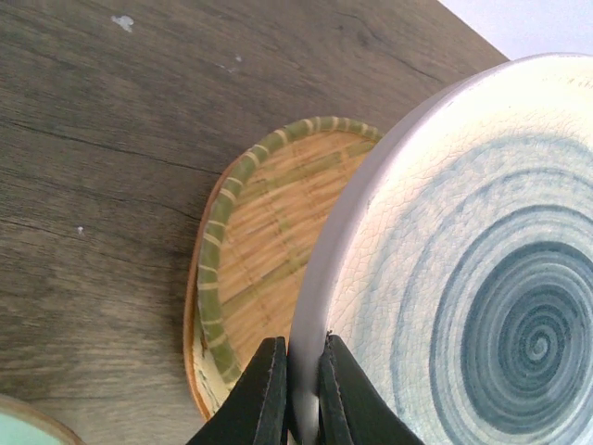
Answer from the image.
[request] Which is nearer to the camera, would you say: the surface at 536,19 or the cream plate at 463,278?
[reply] The cream plate at 463,278.
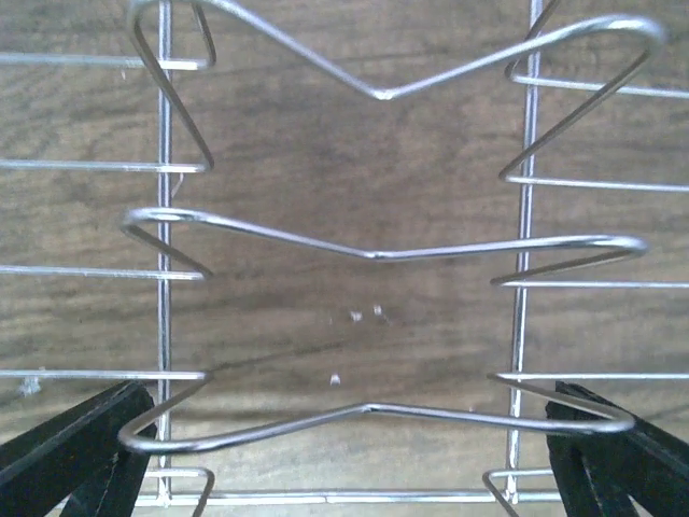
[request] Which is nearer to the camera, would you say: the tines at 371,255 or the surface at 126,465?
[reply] The surface at 126,465.
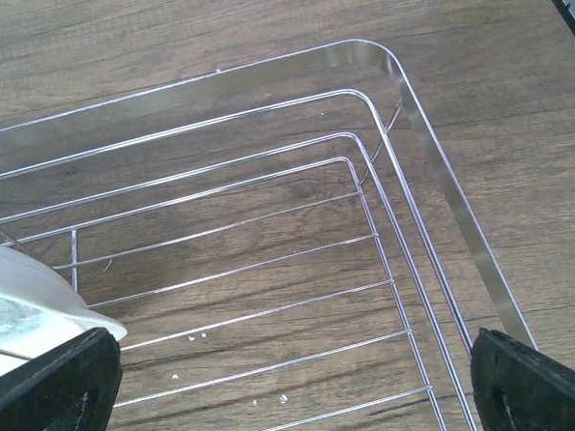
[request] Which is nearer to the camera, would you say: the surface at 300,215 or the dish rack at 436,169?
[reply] The dish rack at 436,169.
